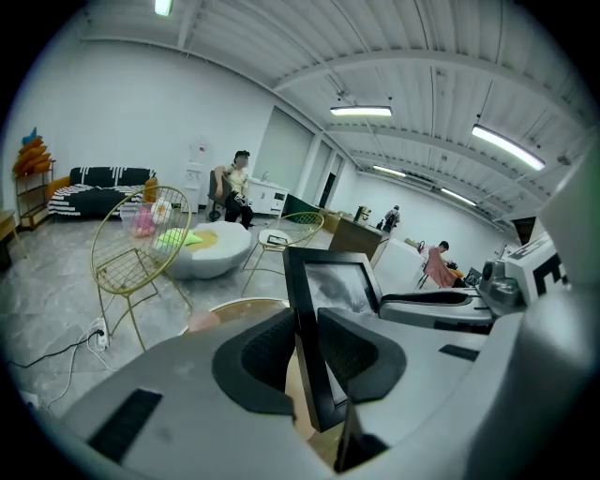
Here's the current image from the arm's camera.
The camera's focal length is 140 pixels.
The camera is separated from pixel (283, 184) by 3.60m.
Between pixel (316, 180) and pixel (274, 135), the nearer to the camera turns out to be pixel (274, 135).
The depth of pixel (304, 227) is 3.49m.
